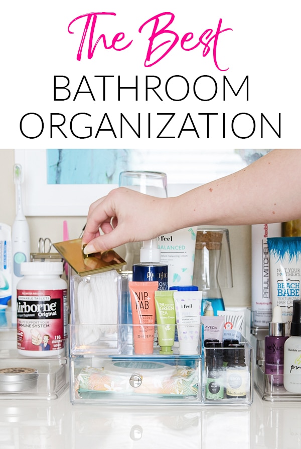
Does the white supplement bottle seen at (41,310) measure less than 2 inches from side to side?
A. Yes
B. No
B
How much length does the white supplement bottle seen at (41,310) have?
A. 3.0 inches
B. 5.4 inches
B
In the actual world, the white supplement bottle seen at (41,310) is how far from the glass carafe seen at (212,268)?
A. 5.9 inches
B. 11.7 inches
B
